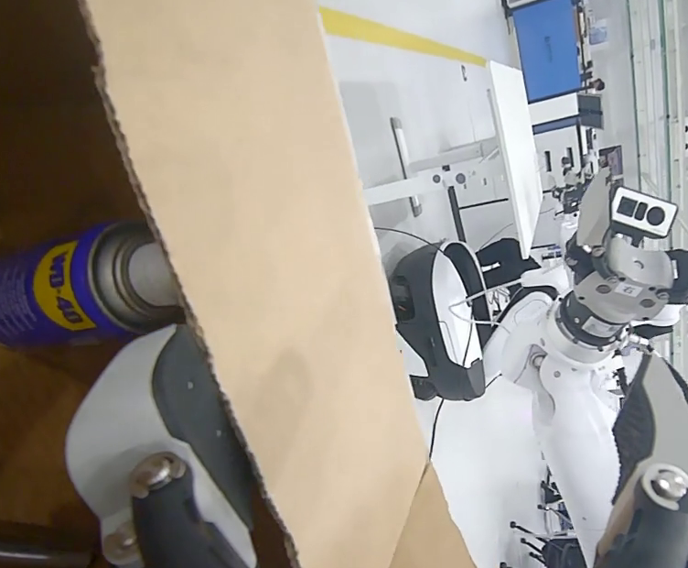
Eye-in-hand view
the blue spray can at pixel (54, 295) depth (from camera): 6.9 in
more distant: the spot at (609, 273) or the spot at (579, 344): the spot at (579, 344)
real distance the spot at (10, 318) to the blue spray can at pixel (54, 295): 1.4 in
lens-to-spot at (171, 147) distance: 4.7 in
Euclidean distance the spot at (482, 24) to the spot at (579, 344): 207.0 in
